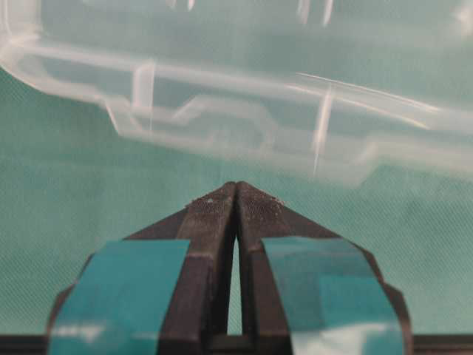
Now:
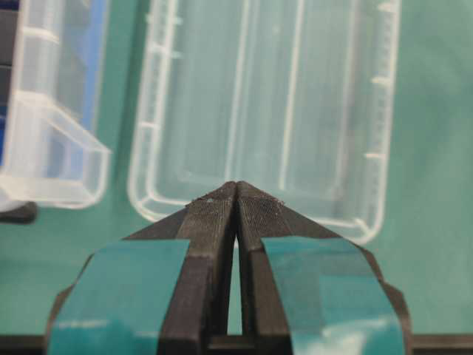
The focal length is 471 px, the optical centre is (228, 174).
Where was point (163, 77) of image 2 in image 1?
out of view
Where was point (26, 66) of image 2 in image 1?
out of view
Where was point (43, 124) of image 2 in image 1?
out of view
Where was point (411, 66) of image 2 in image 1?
out of view
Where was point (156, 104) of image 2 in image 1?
out of view
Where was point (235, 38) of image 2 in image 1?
out of view
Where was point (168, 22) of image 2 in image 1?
out of view
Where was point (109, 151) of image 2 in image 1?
out of view
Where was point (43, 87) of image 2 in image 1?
out of view
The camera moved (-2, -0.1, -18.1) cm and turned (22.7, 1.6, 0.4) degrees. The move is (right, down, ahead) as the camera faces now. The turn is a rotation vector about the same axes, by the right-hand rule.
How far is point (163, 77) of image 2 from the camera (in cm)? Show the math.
Match in image 1: out of view, so can't triangulate
Estimated depth ≈ 38.3 cm
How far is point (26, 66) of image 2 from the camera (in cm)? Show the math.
Match in image 1: out of view, so can't triangulate
Estimated depth ≈ 21.4 cm
